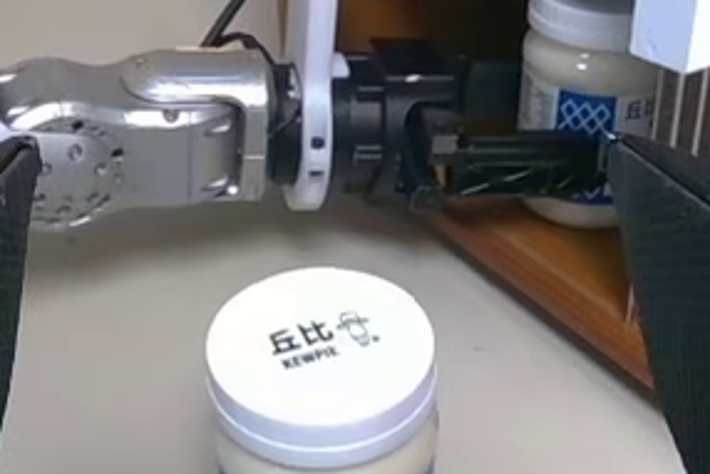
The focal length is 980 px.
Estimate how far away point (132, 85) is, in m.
0.34
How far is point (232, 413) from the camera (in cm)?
22.5
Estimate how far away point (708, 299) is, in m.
0.09
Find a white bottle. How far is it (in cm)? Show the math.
Position in the image: (319, 351)
Endpoints: (217, 435), (435, 435)
Size in the image = 435 − 217 = 218 px
Physical size ≈ 5.1 cm
Depth = focal length × physical size / size in the image = 980 × 5.1 / 218 = 22.9 cm
